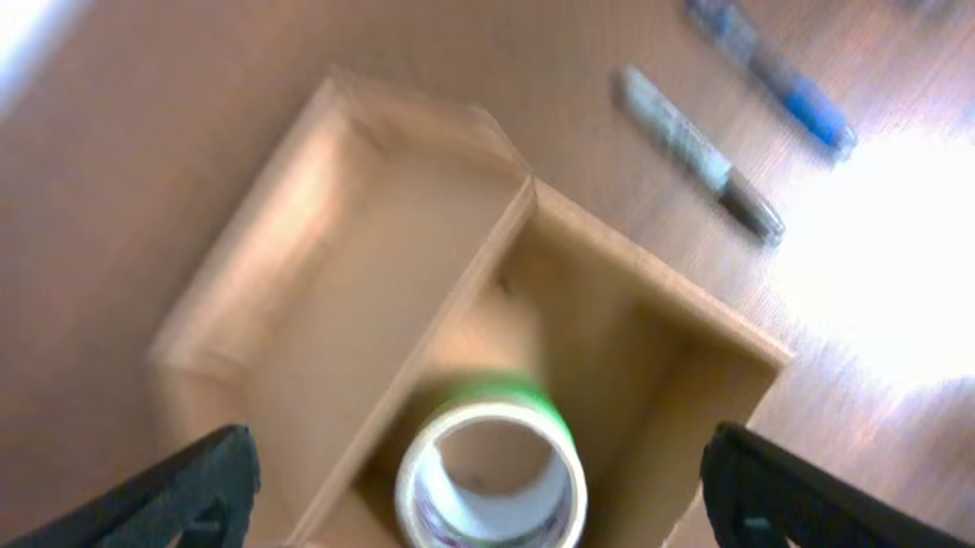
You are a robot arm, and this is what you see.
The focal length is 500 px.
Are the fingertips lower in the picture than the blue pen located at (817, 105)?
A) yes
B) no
A
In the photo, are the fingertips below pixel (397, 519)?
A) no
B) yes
A
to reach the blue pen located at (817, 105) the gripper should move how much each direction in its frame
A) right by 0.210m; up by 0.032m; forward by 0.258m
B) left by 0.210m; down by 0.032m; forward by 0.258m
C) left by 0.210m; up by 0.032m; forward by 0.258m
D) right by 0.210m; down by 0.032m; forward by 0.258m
A
